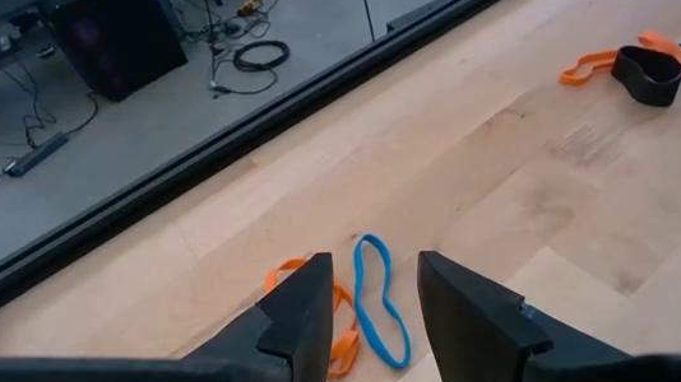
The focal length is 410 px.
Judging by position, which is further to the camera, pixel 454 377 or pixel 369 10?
pixel 369 10

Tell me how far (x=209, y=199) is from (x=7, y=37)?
2.651 metres

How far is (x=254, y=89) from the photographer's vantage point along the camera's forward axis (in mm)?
1878

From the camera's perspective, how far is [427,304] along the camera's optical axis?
0.097 metres

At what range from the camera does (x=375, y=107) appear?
0.349 meters

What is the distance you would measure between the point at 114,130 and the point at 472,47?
74.66 inches

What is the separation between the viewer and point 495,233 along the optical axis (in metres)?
0.248

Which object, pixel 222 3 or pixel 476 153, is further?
pixel 222 3

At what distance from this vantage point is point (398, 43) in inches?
14.85

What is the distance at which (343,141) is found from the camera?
327 millimetres

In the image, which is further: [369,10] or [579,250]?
[369,10]

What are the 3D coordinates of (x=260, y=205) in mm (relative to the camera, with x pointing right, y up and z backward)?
(-57, -11, -296)

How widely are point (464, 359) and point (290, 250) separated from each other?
0.197 m

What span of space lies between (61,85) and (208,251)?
253.0cm

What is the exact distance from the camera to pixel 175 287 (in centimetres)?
26.1

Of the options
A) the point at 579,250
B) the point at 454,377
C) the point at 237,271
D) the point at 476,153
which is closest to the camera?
the point at 454,377

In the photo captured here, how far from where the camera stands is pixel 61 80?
229.1 centimetres

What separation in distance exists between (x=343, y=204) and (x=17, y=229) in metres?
1.783

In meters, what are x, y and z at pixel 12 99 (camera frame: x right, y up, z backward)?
(-1.820, 0.505, -2.260)

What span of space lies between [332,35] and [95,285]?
2020 mm

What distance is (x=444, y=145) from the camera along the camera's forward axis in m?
0.305

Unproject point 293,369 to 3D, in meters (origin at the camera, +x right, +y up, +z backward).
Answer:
(-0.007, -0.028, -0.063)

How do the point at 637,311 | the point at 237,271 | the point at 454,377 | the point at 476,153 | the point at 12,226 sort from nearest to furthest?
the point at 454,377
the point at 637,311
the point at 237,271
the point at 476,153
the point at 12,226
